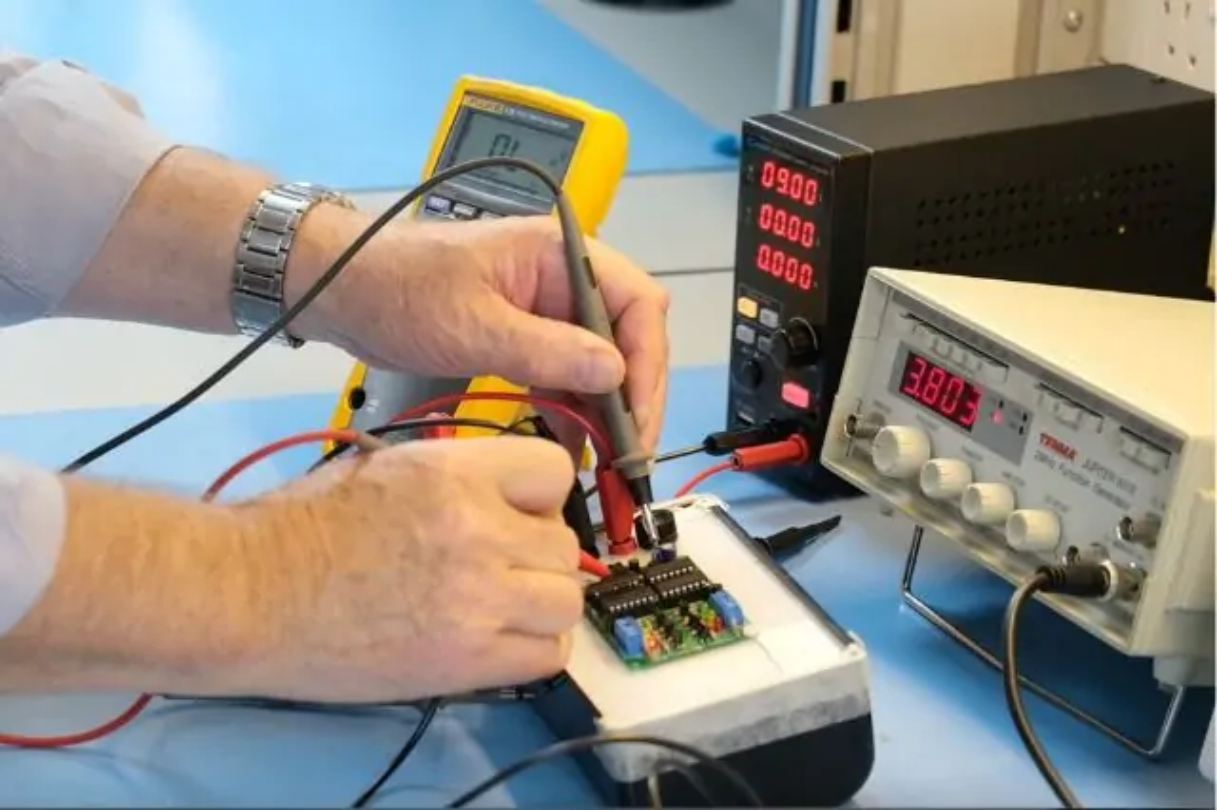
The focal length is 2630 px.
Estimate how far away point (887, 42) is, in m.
1.495
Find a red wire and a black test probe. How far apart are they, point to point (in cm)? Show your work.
Red wire: pixel (516, 398), depth ≈ 112.8 cm
Black test probe: pixel (615, 400), depth ≈ 109.3 cm
Gap in the image plane ≈ 4.2 cm
Depth gap = 112.8 − 109.3 = 3.5 cm
Straight-line distance = √(gap in the image plane² + depth gap²) = √(4.2² + 3.5²) = 5.5 cm
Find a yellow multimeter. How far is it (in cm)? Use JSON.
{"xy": [499, 194], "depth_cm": 128.4}
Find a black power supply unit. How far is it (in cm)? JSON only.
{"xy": [955, 213], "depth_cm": 122.6}
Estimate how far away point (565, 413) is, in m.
1.113
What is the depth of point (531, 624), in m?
0.978
